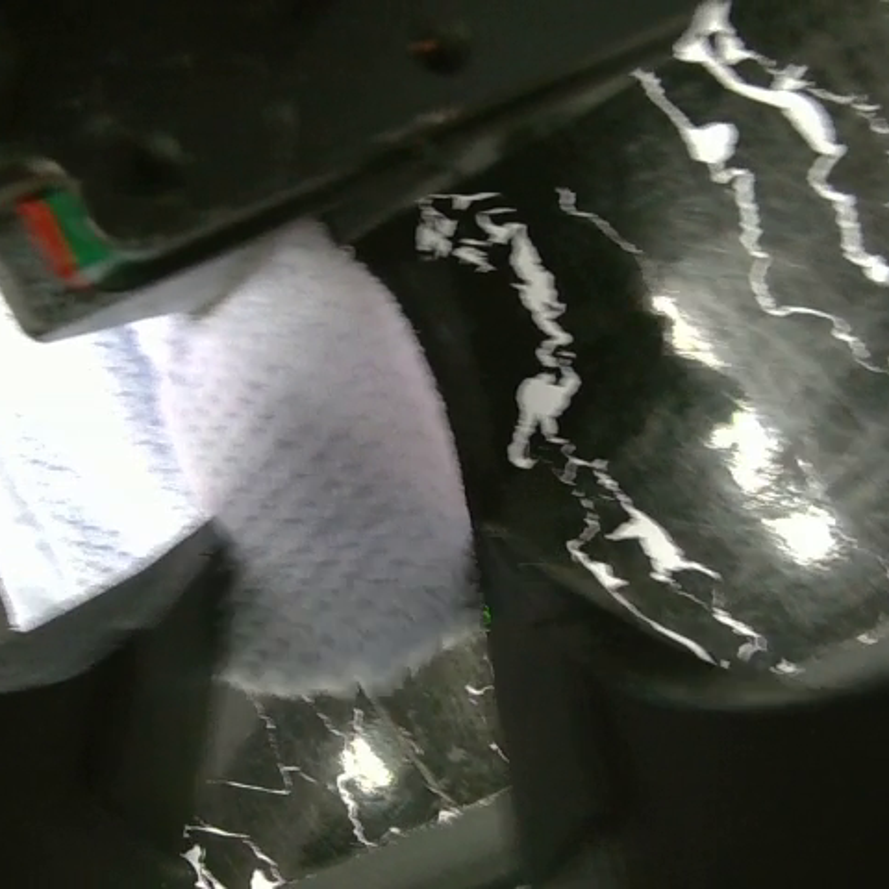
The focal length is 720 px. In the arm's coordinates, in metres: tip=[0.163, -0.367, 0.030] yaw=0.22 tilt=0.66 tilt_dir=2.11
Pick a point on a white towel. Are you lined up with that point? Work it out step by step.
White towel: pixel (280, 412)
Going straight down, the gripper lands at: (354, 545)
Gap right in the image ≈ -0.005 m
Gap up in the image ≈ 0.032 m
Image right, in the arm's axes = (cos(yaw), sin(yaw)) = (cos(0.22), sin(0.22)) = (0.976, 0.218)
Image up, in the arm's axes = (-sin(yaw), cos(yaw)) = (-0.218, 0.976)
Move = gap right * image right + gap up * image up = -0.005 * (0.976, 0.218) + 0.032 * (-0.218, 0.976) = (-0.012, 0.030) m
Goal = tip + move = (0.163, -0.367) + (-0.012, 0.030) = (0.151, -0.337) m
Distance to move = sqrt((-0.012)^2 + 0.030^2) = 0.032 m
Lined up (within 0.02 m)? 0.032 >= 0.02, so no
